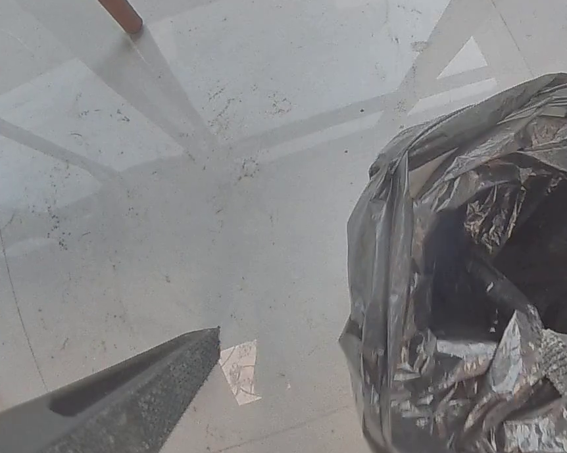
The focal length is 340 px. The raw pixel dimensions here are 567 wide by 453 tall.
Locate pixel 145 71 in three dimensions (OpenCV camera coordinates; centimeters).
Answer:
(-19.3, -19.7, 42.5)

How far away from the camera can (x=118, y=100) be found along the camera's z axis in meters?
0.425

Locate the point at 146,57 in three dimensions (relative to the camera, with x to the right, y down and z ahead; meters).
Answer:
(-0.195, -0.218, 0.426)

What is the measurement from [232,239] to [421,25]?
39.9 centimetres

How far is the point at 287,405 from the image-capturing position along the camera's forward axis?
0.403 meters

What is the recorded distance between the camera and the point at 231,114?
1.373 feet

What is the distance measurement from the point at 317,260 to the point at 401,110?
0.729 feet

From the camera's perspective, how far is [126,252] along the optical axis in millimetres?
417

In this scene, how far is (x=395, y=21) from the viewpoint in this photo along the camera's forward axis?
417 millimetres

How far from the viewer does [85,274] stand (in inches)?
16.48

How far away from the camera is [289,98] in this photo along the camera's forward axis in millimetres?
417

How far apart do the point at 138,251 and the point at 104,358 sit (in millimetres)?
143

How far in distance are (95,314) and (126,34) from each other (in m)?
0.369

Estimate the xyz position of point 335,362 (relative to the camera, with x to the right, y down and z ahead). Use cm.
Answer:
(5.7, 16.5, 40.4)

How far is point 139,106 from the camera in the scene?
424mm

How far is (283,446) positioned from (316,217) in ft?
0.947

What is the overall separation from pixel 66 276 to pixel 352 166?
389 millimetres

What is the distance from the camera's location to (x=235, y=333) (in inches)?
16.08
